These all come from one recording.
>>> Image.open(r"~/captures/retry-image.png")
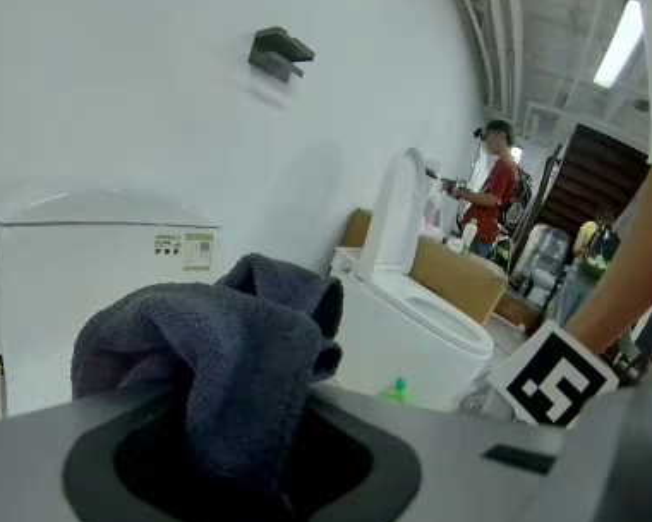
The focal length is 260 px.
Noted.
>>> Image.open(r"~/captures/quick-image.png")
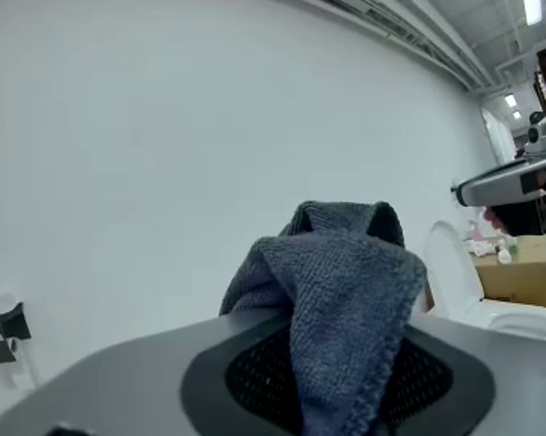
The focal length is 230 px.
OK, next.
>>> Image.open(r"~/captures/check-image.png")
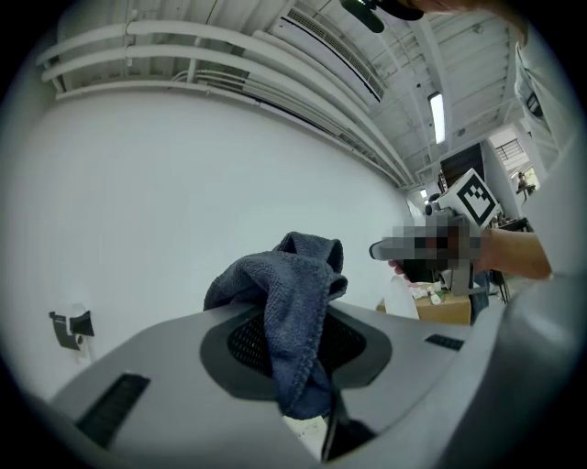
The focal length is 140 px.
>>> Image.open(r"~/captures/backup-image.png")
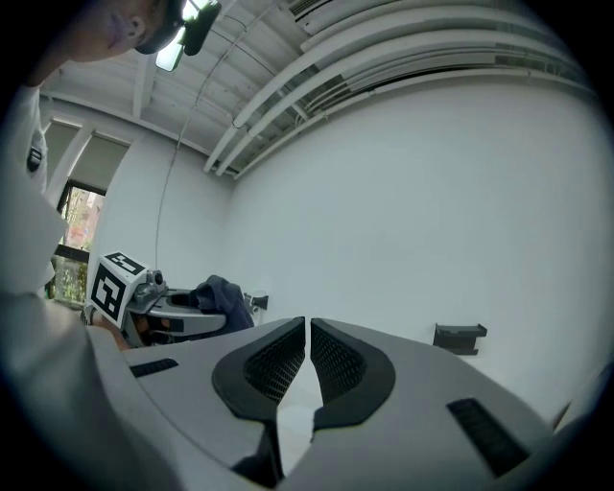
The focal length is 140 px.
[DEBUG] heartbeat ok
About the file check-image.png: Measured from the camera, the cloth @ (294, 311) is 6.8 centimetres away.
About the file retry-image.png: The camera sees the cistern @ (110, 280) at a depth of 29.4 centimetres.
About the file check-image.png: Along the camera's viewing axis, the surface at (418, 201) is 364.4 centimetres out.
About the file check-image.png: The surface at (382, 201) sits 190.3 centimetres from the camera.
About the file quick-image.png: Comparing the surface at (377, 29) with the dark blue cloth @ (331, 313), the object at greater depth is the surface at (377, 29).
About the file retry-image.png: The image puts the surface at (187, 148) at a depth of 56.7 centimetres.
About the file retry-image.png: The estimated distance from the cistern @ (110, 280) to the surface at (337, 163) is 103.2 centimetres.
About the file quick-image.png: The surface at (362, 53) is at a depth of 129.7 centimetres.
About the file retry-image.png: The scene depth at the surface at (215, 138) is 62.0 centimetres.
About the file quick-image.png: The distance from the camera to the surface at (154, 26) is 73.0 centimetres.
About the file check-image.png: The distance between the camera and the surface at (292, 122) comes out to 118.6 centimetres.
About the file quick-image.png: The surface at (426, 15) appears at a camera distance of 113.5 centimetres.
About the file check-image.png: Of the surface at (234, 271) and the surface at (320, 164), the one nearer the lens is the surface at (234, 271).
